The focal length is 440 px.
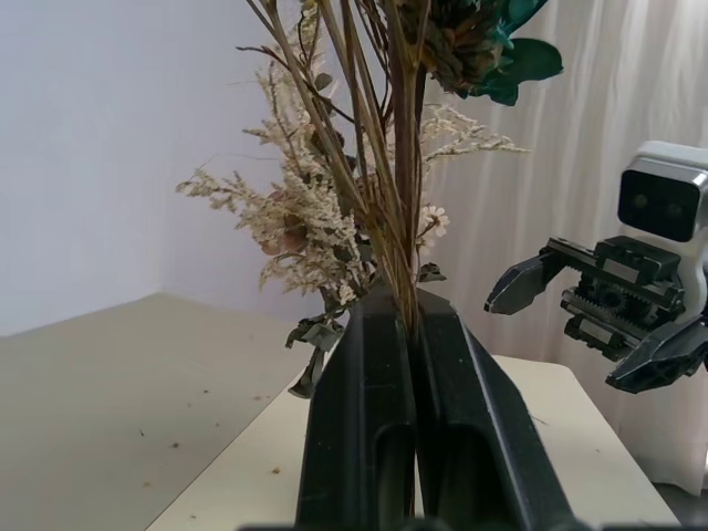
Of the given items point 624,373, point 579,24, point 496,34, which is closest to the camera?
point 496,34

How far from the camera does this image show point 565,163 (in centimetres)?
114.2

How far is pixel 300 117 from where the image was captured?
216mm

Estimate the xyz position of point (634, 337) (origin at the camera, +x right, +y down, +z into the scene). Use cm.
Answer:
(15.3, 3.7, 23.5)

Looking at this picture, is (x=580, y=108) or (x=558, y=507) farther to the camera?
(x=580, y=108)

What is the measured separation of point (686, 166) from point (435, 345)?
0.740ft

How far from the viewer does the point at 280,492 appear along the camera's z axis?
337 millimetres

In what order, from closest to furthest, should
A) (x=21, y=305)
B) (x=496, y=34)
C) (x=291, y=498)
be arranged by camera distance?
(x=496, y=34) < (x=291, y=498) < (x=21, y=305)

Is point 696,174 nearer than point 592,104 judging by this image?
Yes

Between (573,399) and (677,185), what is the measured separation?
45.4cm

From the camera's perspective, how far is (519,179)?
1.192 m

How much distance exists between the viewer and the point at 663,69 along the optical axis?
1.050 meters

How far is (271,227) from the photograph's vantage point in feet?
0.741

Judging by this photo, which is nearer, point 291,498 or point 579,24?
point 291,498

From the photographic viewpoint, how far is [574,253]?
0.258 m

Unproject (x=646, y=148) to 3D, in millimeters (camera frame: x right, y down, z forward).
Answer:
(158, -66, 232)

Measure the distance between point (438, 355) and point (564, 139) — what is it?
1.250m

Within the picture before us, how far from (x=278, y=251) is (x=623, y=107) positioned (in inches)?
46.32

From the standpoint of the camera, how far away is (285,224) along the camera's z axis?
0.225 meters

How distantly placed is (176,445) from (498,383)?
0.387 metres

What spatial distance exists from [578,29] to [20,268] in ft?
4.253

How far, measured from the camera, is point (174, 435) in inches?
15.54

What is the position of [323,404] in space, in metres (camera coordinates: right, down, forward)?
(-0.005, 0.020, 0.066)
